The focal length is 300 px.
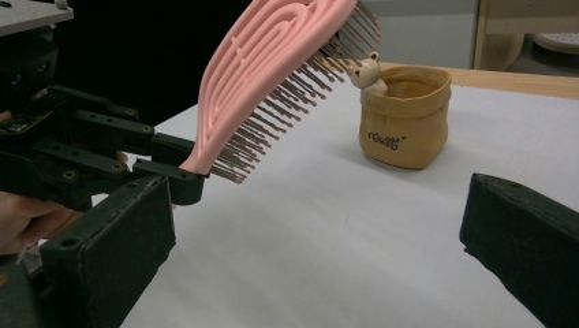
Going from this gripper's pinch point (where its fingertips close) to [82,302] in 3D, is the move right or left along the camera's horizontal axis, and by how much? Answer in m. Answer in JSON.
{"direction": "left", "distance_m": 0.049}

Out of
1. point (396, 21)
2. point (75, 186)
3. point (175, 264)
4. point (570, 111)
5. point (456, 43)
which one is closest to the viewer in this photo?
point (75, 186)

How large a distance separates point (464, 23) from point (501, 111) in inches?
46.16

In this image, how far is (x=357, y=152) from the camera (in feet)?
1.080

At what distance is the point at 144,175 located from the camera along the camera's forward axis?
16.6cm

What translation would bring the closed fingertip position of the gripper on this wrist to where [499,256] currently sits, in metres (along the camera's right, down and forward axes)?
(0.048, 0.017, -0.032)

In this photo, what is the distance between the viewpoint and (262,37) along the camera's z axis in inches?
5.81

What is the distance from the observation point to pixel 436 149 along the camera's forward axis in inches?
10.85

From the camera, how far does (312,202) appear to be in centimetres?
28.5

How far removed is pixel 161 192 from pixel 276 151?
29.4 centimetres

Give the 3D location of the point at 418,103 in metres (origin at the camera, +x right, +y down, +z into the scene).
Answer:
(0.106, -0.050, 0.240)

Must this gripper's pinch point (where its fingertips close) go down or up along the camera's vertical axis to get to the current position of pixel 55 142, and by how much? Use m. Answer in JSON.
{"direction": "up", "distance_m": 0.021}

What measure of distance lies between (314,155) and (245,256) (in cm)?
14.5

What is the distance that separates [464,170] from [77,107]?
31.2cm

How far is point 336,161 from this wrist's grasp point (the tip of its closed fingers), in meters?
0.218

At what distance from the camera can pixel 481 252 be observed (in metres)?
0.086

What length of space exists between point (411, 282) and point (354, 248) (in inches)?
1.90

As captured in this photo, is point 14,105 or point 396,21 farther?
point 396,21

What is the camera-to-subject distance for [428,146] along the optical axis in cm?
26.7

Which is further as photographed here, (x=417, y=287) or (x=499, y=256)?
(x=417, y=287)

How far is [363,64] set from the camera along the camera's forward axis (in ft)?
0.853

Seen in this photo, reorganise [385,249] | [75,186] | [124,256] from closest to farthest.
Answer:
[124,256] < [75,186] < [385,249]

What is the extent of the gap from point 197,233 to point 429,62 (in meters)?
1.488

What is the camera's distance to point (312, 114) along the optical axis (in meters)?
0.427

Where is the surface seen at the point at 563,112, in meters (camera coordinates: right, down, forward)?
(0.277, -0.052, 0.296)

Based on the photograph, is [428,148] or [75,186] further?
[428,148]

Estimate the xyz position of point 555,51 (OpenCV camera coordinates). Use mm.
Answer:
(1438, -611, 1588)
